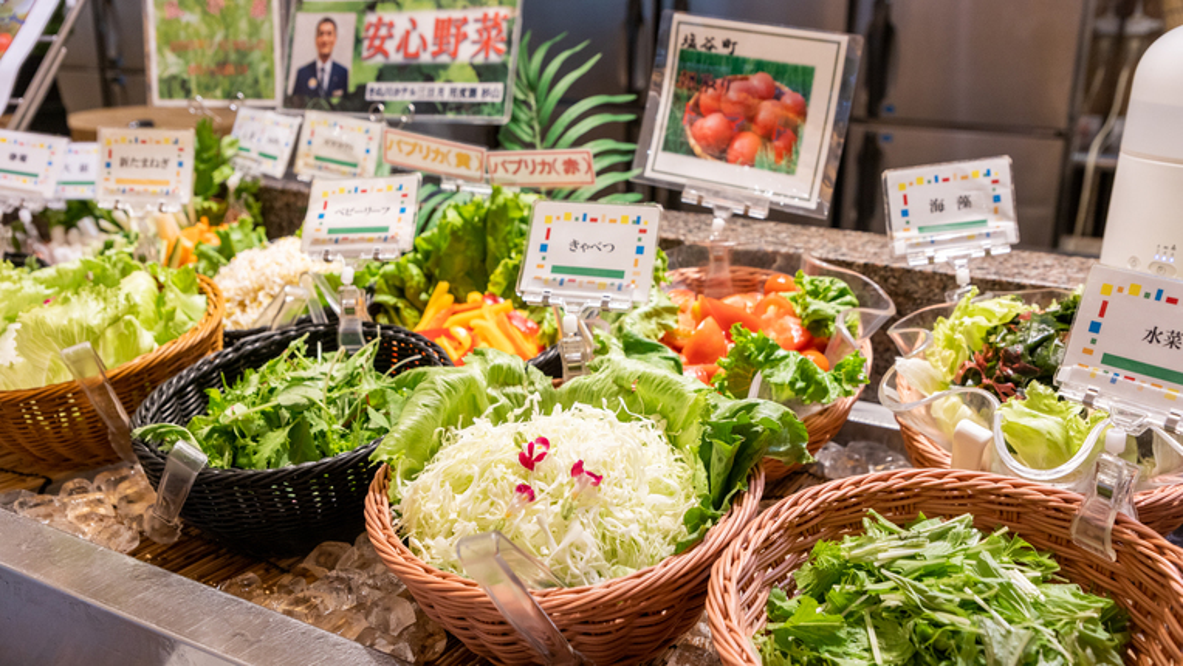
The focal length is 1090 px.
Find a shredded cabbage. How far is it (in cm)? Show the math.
Pixel: (561, 499)
Edge pixels: (394, 493), (694, 493)
Size in pixels = 694 - 394 = 300 px
Real size ≈ 17.3 cm
Distance = focal length × real size / size in pixels = 1090 × 17.3 / 300 = 62.9 cm
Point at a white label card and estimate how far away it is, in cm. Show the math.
Pixel: (590, 253)
Edge pixels: (522, 260), (655, 245)
Size in pixels = √((655 - 522)² + (260 - 245)²) = 134 px
Real size ≈ 9.7 cm
Distance = focal length × real size / size in pixels = 1090 × 9.7 / 134 = 78.9 cm
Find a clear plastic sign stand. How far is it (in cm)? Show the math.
Pixel: (745, 123)
Edge pixels: (705, 290), (782, 27)
Size in pixels = √((782 - 705)² + (290 - 27)²) = 274 px
Real size ≈ 22.6 cm
Distance = focal length × real size / size in pixels = 1090 × 22.6 / 274 = 89.9 cm
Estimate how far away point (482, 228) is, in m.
1.011
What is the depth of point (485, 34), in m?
1.159
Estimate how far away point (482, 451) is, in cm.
64.2
